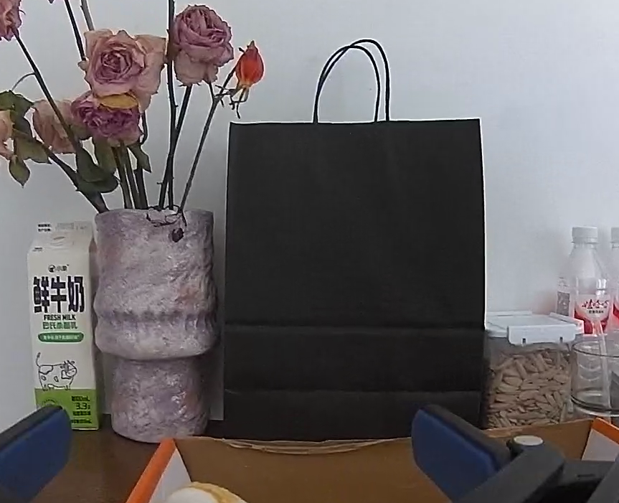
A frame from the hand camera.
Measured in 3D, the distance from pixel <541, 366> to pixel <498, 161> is 245 mm.
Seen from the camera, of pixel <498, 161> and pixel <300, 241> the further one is pixel <498, 161>.
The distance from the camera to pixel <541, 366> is 498 mm.
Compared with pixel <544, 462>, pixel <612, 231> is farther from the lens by 499 mm.
